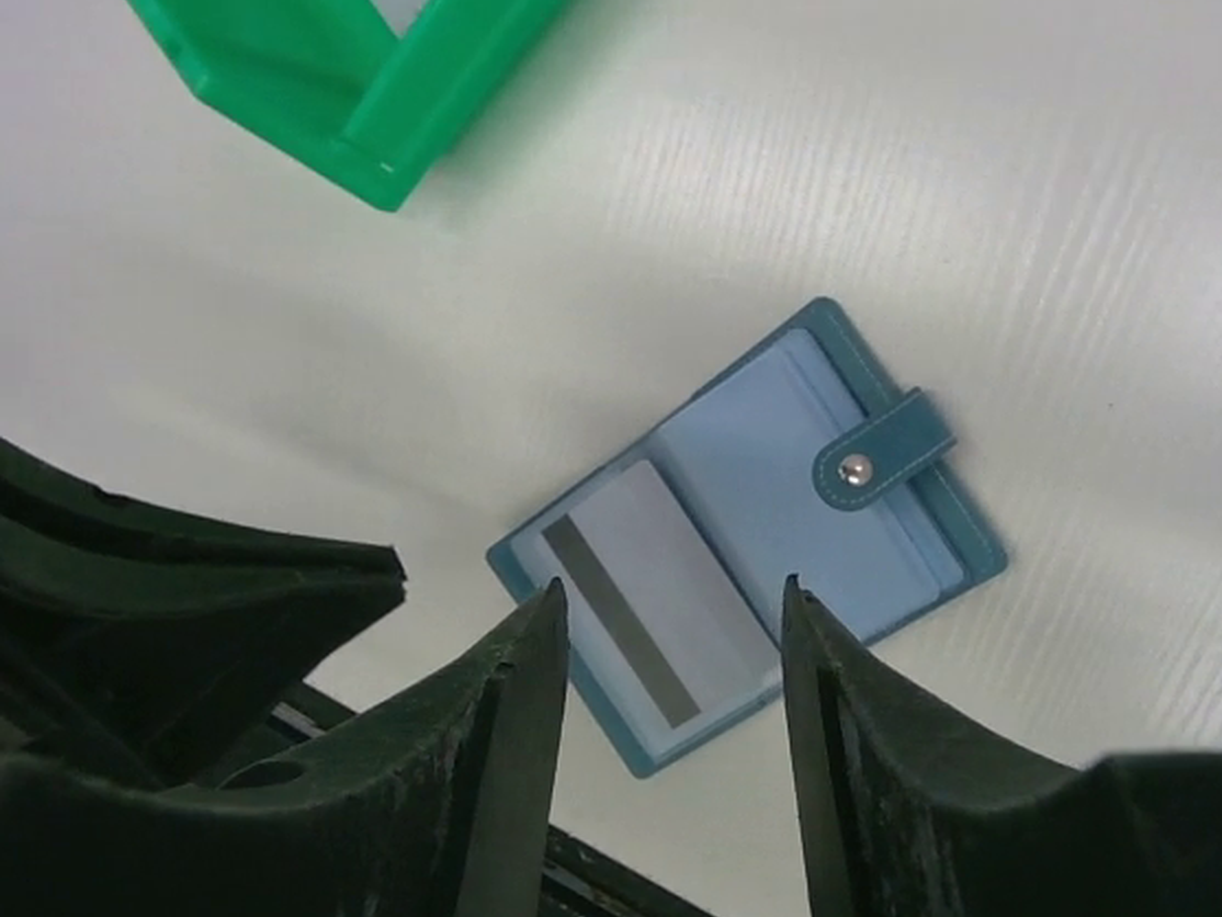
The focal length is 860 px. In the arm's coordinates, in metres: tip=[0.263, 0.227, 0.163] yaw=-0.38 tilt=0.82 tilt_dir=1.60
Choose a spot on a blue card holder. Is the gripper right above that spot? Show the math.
Blue card holder: at (753, 501)
Where the gripper would land: (839, 513)
Error right in the picture ≈ -0.038 m
Error up in the picture ≈ -0.002 m
Picture right, in the arm's axes = (cos(yaw), sin(yaw)) = (cos(-0.38), sin(-0.38)) = (0.929, -0.371)
Picture up, in the arm's axes = (-sin(yaw), cos(yaw)) = (0.371, 0.929)
Move = error right · picture right + error up · picture up = -0.038 · (0.929, -0.371) + (-0.002) · (0.371, 0.929) = (-0.036, 0.012) m
Goal = tip + move = (0.263, 0.227) + (-0.036, 0.012) = (0.227, 0.239) m
Distance to move = √((-0.036)² + 0.012²) = 0.038 m
Lined up (within 0.02 m)? 0.038 ≥ 0.02, so no
